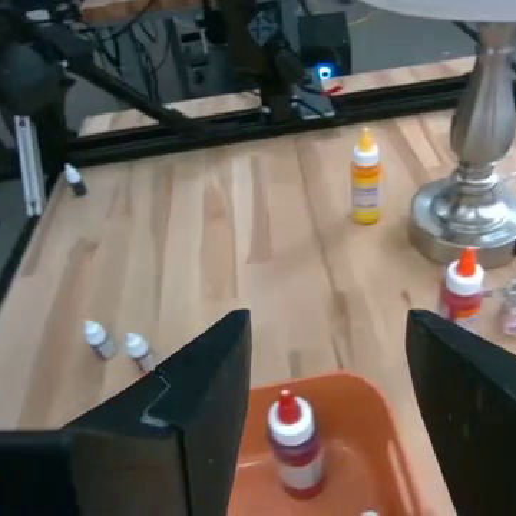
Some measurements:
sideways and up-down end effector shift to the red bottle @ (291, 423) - 1.3 cm to the left and 14.1 cm down.
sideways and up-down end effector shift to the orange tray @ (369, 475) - 4.5 cm to the right and 22.0 cm down.
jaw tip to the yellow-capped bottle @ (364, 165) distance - 42.5 cm.
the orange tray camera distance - 34.7 cm.
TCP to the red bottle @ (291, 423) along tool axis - 13.5 cm.
